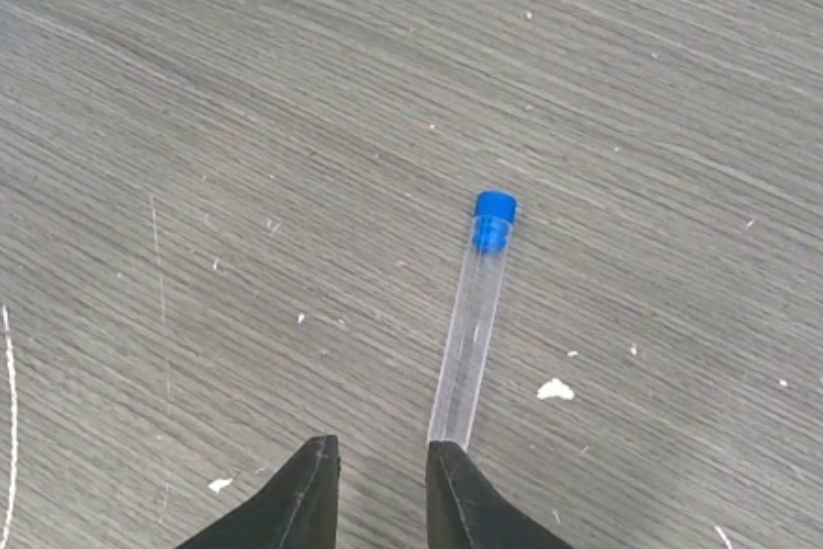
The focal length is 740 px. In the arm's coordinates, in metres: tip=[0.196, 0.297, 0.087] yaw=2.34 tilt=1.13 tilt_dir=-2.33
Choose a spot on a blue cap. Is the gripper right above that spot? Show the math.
Blue cap: pixel (495, 206)
Where the gripper would land: (408, 490)
Error right in the picture ≈ 0.028 m
Error up in the picture ≈ 0.085 m
Picture right, in the arm's axes = (cos(yaw), sin(yaw)) = (cos(2.34), sin(2.34)) = (-0.696, 0.718)
Picture up, in the arm's axes = (-sin(yaw), cos(yaw)) = (-0.718, -0.696)
Move = error right · picture right + error up · picture up = 0.028 · (-0.696, 0.718) + 0.085 · (-0.718, -0.696) = (-0.081, -0.039) m
New position = tip + move = (0.196, 0.297) + (-0.081, -0.039) = (0.115, 0.258) m
Length of the move = √((-0.081)² + (-0.039)²) = 0.090 m
Lined up (within 0.02 m)? 0.090 ≥ 0.02, so no
